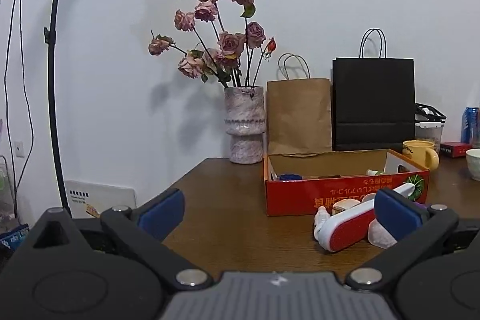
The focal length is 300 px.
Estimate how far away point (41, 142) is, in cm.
112.7
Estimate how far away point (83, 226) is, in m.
0.079
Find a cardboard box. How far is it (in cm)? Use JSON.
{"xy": [285, 199], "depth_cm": 52.8}
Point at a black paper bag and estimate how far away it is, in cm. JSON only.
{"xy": [373, 90], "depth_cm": 87.6}
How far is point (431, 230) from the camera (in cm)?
7.9
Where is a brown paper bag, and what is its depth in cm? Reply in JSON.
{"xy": [298, 105], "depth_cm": 95.0}
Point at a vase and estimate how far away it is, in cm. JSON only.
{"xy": [245, 119], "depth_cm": 90.3}
